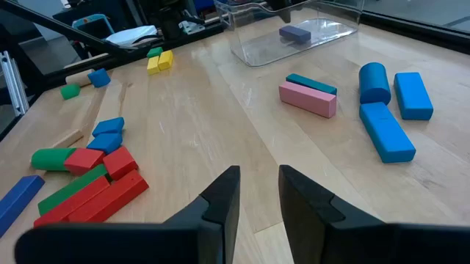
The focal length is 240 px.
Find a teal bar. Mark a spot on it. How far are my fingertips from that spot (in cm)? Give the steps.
Where the fingertips would meet: at (260, 173), depth: about 10.9 cm
Teal bar: at (311, 83), depth: about 29.9 cm
Forward = object depth - fingertip depth = 29.9 - 10.9 = 19.0 cm
Right of the fingertips: about 8.2 cm
Down from the fingertips: about -8.1 cm
Straight-line distance = sqrt(forward^2 + right^2 + down^2) = sqrt(19.0^2 + 8.2^2 + (-8.1)^2) = 22.2 cm
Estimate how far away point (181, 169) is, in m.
0.270
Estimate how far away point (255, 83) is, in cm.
38.1
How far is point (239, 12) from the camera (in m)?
0.374
